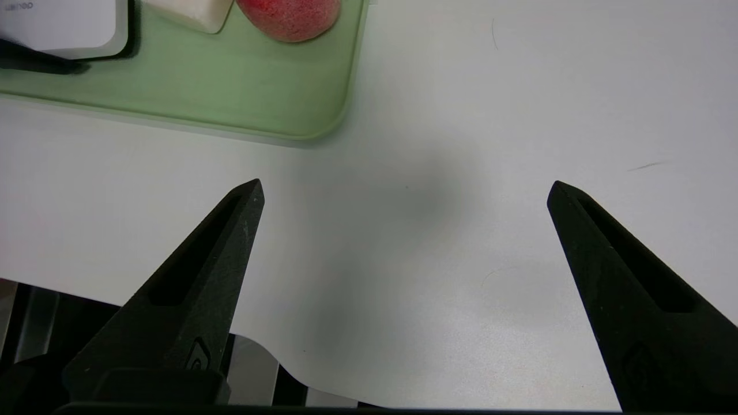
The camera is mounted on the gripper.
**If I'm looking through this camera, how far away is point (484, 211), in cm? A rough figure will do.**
25

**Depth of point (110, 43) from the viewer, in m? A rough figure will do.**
0.26

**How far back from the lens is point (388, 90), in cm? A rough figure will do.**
26

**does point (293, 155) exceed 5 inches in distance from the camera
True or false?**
True

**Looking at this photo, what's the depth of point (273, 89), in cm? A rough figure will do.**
27

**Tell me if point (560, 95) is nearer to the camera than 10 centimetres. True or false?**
False

